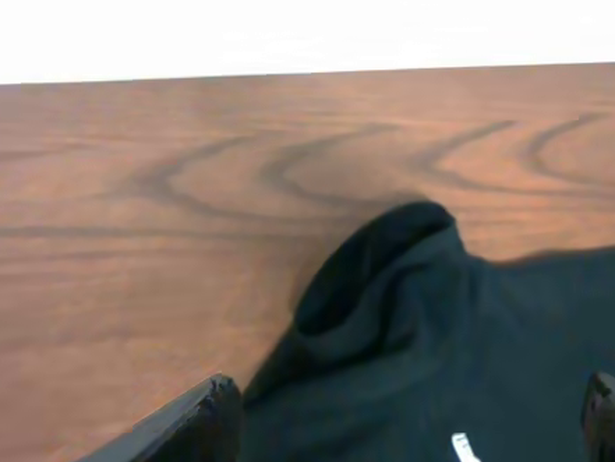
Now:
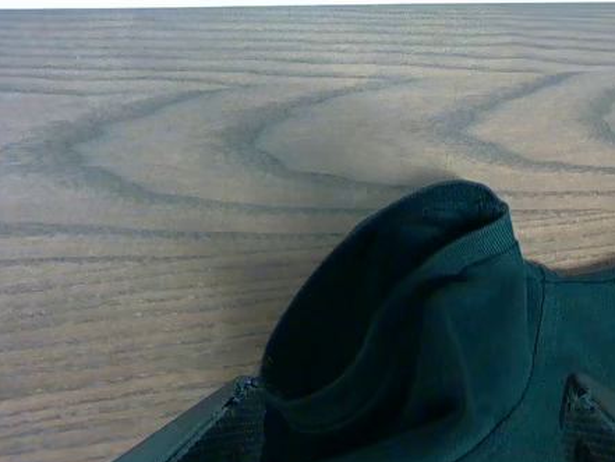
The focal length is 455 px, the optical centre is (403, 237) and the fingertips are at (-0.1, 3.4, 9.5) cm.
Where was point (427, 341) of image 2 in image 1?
[399, 306]
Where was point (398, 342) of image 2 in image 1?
[380, 306]
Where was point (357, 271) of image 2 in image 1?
[353, 259]
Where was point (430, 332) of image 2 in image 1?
[401, 301]
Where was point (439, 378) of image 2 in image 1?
[407, 330]
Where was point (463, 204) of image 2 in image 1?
[426, 217]
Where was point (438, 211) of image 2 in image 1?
[409, 222]
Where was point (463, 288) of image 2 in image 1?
[425, 273]
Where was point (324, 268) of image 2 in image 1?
[332, 259]
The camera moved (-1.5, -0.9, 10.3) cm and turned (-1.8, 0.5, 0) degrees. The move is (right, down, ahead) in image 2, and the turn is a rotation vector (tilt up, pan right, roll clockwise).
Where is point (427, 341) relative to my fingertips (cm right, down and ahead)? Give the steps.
In image 1: (399, 306)
Lens distortion: small
With the camera's turn undone = (399, 306) rotated by (1.8, -0.5, 0) degrees = (395, 291)
Disparity in y = 291 - 341 = -50 px
Pixels from centre = 291 - 237 = 54 px
Depth = (focal length · move down - pixels from centre · move ahead) / disparity = (455 · (-0.9) - 54 · 10.3) / (-50) = (-409.5 - 556.2) / (-50) = -965.7 / (-50) = 19.3 cm
Right of the camera = (x - centre x) · depth / focal length = (427 - 403) · 19.3 / 455 = 1.0 cm
Down from the camera = (y - centre y) · depth / focal length = (341 - 237) · 19.3 / 455 = 4.4 cm
Offset = (right, down, depth) - fingertips = (1.0, 4.4, 19.3) - (-0.1, 3.4, 9.5) = (1.1, 1.0, 9.8) cm
Would closing now pinch that exact spot? no
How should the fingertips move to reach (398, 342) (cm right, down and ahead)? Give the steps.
In image 1: (380, 306)
Lens distortion: small
With the camera's turn undone = (380, 306) rotated by (1.8, -0.5, 0) degrees = (376, 291)
Disparity in y = 291 - 342 = -51 px
Pixels from centre = 291 - 237 = 54 px
Depth = (focal length · move down - pixels from centre · move ahead) / disparity = (455 · (-0.9) - 54 · 10.3) / (-51) = (-409.5 - 556.2) / (-51) = -965.7 / (-51) = 18.9 cm
Right of the camera = (x - centre x) · depth / focal length = (398 - 403) · 18.9 / 455 = -0.2 cm
Down from the camera = (y - centre y) · depth / focal length = (342 - 237) · 18.9 / 455 = 4.4 cm
Offset = (right, down, depth) - fingertips = (-0.2, 4.4, 18.9) - (-0.1, 3.4, 9.5) = (-0.1, 1.0, 9.4) cm
Would closing now pinch that exact spot? no
